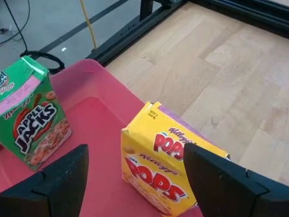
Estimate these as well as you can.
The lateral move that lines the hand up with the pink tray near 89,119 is 5.0 cm left.
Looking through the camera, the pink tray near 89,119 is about 30.7 cm away.
